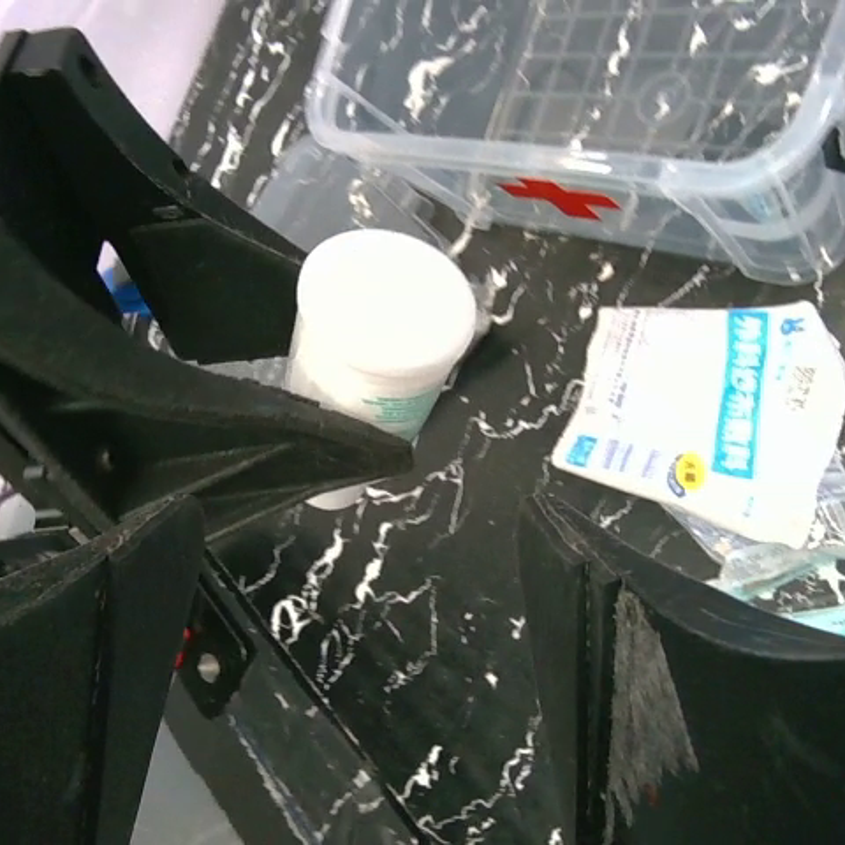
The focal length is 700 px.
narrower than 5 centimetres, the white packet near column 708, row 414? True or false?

False

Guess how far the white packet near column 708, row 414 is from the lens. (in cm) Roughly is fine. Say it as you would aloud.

Twenty-eight centimetres

